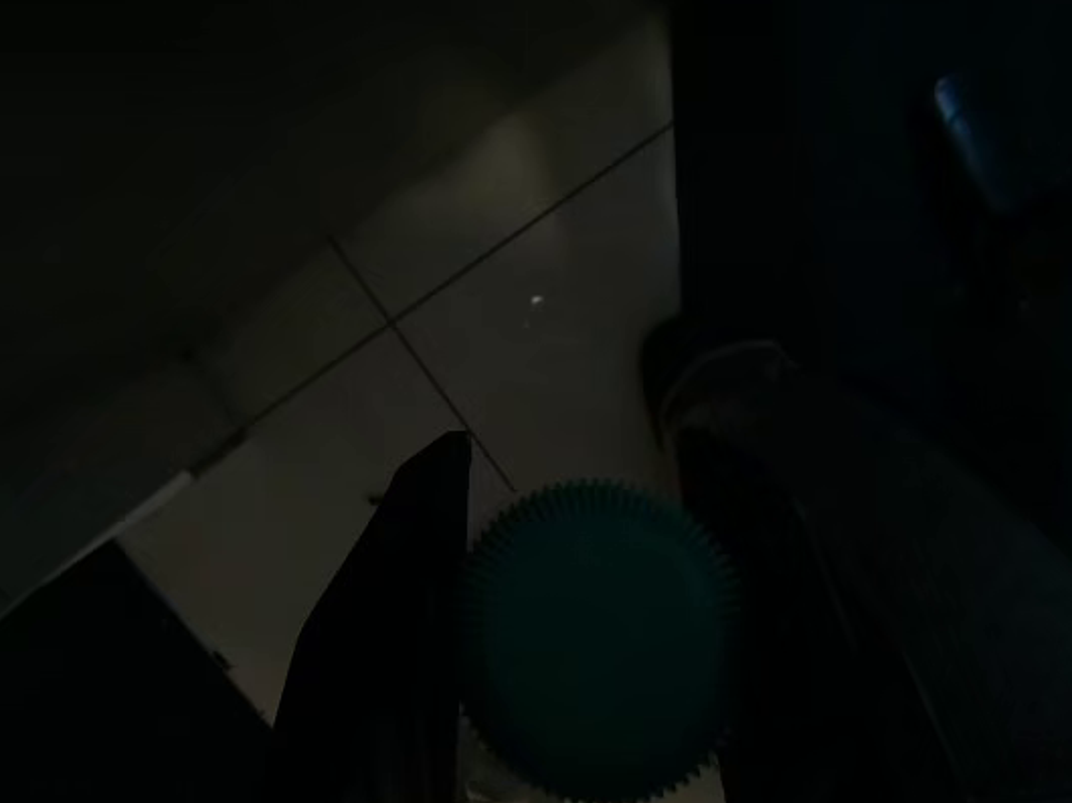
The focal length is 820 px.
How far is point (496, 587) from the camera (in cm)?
7.7
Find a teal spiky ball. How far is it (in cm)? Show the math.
Location: (597, 591)
Opposite edges: (462, 644), (733, 644)
Size in pixels = 733 - 462 = 271 px
Actual size ~ 2.5 cm
Distance from the camera = focal length * actual size / size in pixels = 820 * 2.5 / 271 = 7.6 cm
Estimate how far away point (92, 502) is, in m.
0.47
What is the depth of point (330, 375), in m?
0.65
